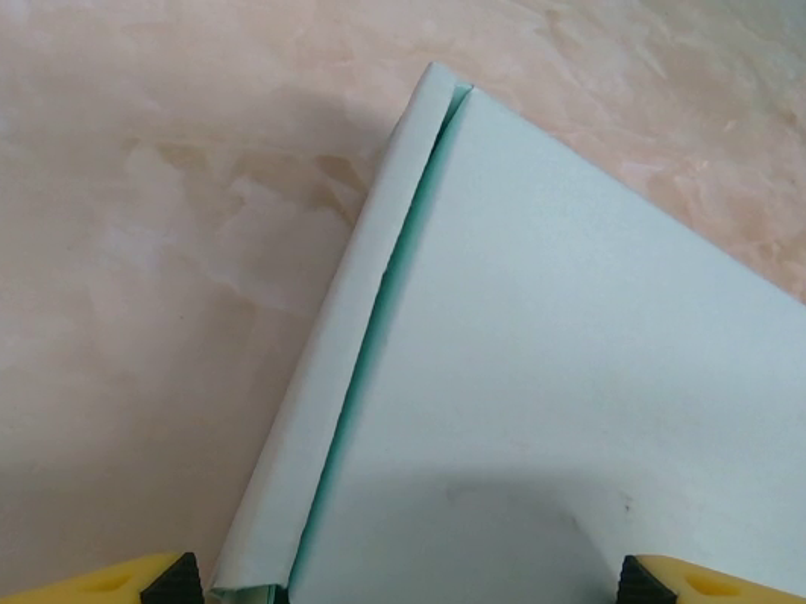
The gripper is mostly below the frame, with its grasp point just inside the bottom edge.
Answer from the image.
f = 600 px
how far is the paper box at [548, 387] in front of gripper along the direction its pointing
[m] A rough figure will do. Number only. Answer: 0.02
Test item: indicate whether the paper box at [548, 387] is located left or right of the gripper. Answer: right
